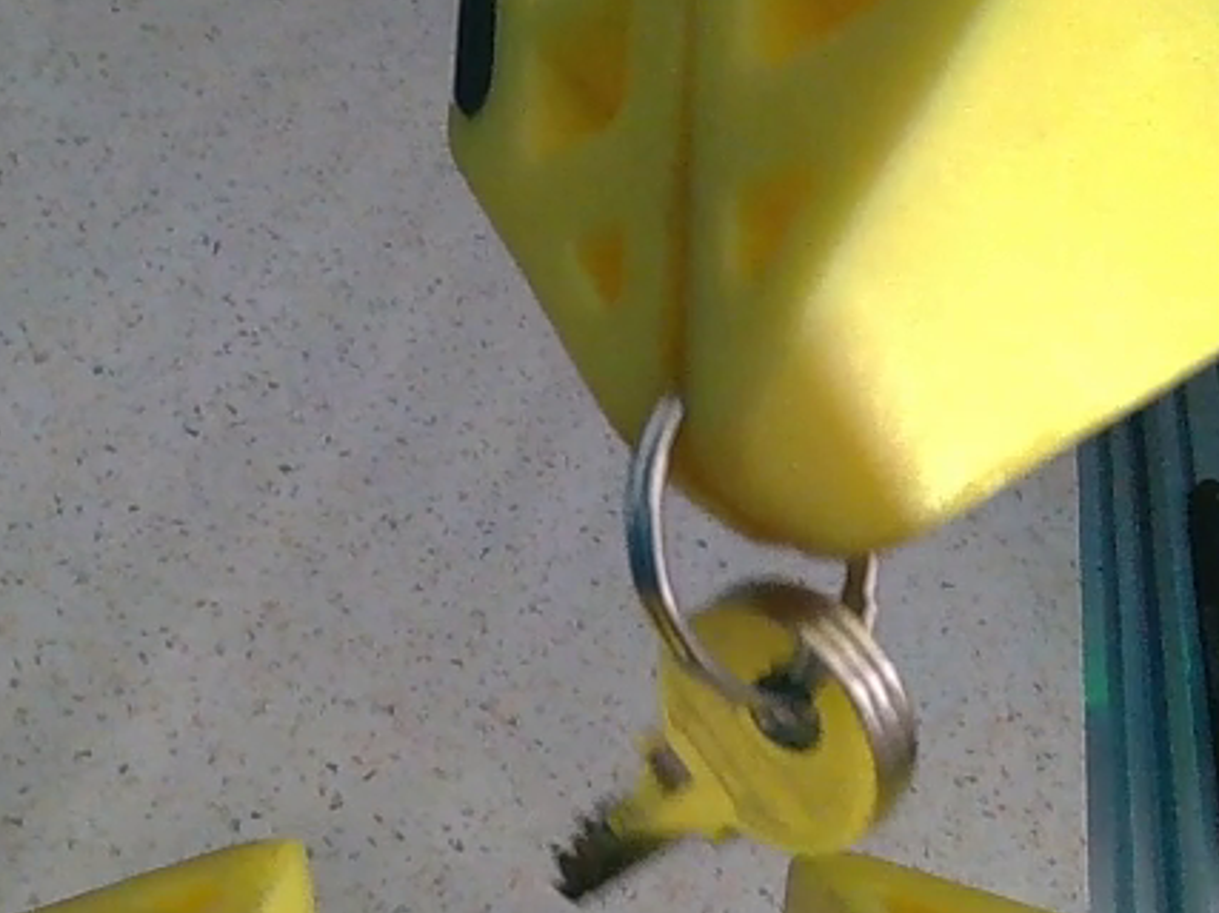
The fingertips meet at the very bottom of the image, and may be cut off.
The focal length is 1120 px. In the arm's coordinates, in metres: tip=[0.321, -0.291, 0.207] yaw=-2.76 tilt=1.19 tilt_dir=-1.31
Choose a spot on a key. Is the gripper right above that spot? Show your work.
Key: pixel (775, 629)
Going straight down, the gripper lands at: (546, 908)
Gap right in the image ≈ 0.007 m
Gap up in the image ≈ 0.010 m
Image right, in the arm's axes = (cos(yaw), sin(yaw)) = (cos(-2.76), sin(-2.76)) = (-0.928, -0.372)
Image up, in the arm's axes = (-sin(yaw), cos(yaw)) = (0.372, -0.928)
Move = gap right × image right + gap up × image up = 0.007 × (-0.928, -0.372) + 0.010 × (0.372, -0.928) = (-0.003, -0.012) m
Target = tip + move = (0.321, -0.291) + (-0.003, -0.012) = (0.318, -0.303) m
Distance to move = √((-0.003)² + (-0.012)²) = 0.012 m
Lined up (within 0.02 m)? 0.012 < 0.02, so yes
